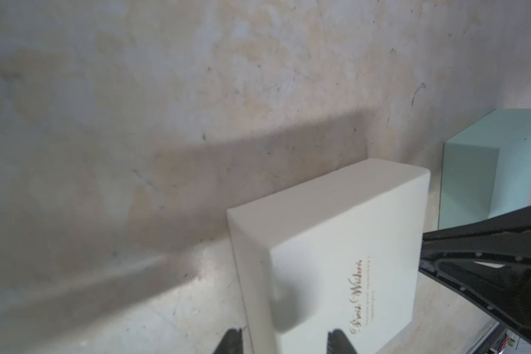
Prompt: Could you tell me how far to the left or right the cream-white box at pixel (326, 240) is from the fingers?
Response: right by 19 mm

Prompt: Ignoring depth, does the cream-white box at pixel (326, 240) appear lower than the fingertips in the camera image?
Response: no

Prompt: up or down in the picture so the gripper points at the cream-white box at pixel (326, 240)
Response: up

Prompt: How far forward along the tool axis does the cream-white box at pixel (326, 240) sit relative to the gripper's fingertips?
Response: 18 mm

